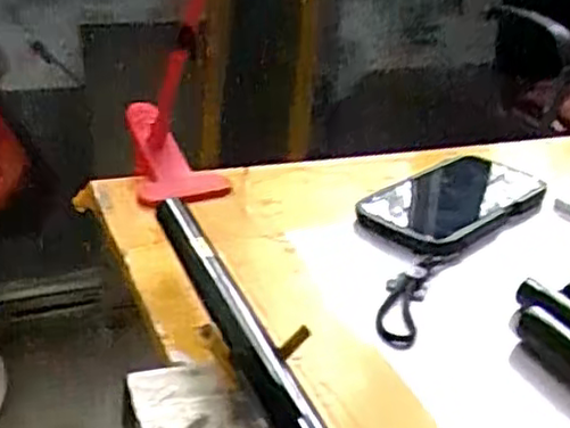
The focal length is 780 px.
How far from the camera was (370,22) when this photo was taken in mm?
1769

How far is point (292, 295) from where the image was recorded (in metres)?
0.465

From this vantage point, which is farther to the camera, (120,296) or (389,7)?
(389,7)

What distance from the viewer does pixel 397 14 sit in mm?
1807

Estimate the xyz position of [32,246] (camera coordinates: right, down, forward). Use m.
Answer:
(-0.485, 0.062, 1.479)

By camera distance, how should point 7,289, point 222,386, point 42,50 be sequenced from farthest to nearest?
point 7,289, point 42,50, point 222,386

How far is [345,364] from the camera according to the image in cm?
41.1

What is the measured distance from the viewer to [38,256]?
4.896 feet

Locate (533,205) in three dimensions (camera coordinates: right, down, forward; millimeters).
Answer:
(188, -6, 591)

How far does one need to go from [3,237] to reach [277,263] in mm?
1088

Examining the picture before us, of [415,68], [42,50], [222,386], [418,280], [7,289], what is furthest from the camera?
[415,68]

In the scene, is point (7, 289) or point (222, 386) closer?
point (222, 386)

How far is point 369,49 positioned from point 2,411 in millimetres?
1097

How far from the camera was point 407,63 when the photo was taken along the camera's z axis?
1.701m

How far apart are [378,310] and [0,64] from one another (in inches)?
43.04

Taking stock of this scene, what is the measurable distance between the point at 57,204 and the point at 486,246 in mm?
1123

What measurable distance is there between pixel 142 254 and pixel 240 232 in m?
0.071

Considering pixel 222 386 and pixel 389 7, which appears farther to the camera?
pixel 389 7

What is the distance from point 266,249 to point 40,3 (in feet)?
2.820

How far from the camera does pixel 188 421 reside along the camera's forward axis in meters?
0.361

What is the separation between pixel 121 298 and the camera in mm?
1518

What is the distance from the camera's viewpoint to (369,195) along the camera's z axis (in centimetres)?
57.4

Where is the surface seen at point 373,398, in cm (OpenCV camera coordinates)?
(4.5, 9.3, 39.2)
